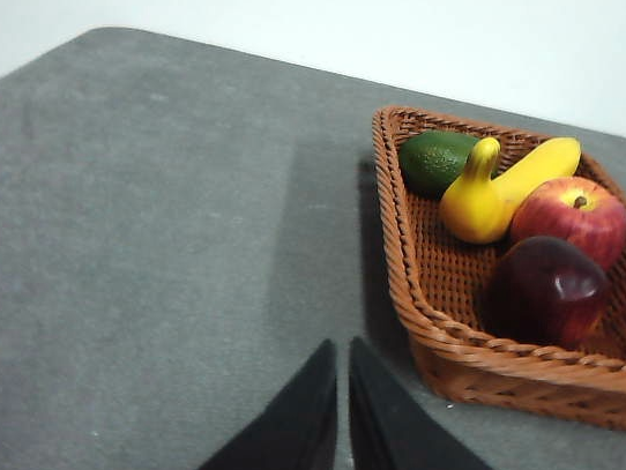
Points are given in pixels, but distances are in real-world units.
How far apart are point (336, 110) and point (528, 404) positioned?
16.37 inches

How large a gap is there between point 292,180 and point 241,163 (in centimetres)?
4.6

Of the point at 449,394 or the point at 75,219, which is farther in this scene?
the point at 75,219

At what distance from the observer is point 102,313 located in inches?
10.98

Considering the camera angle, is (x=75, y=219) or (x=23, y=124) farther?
(x=23, y=124)

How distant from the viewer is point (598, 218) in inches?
12.43

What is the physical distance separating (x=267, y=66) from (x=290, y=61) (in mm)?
46

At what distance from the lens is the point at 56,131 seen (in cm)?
42.7

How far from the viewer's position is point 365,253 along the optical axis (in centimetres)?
36.9

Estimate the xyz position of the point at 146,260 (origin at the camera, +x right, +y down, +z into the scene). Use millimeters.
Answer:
(-99, 15, 320)

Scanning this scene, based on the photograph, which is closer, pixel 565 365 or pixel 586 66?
pixel 565 365

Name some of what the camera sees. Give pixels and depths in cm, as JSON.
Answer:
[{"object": "grey worktop", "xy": [138, 238], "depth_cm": 33.5}, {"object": "red apple", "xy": [571, 216], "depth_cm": 31.8}, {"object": "brown woven wicker basket", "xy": [427, 310], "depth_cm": 22.8}]

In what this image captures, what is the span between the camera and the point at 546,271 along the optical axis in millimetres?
268

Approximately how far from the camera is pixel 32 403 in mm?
230

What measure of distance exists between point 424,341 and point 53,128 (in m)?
0.352

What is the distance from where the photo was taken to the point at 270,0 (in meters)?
0.669

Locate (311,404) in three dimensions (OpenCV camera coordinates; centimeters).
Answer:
(0.0, 2.9, 9.1)

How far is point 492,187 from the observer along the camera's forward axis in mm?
330
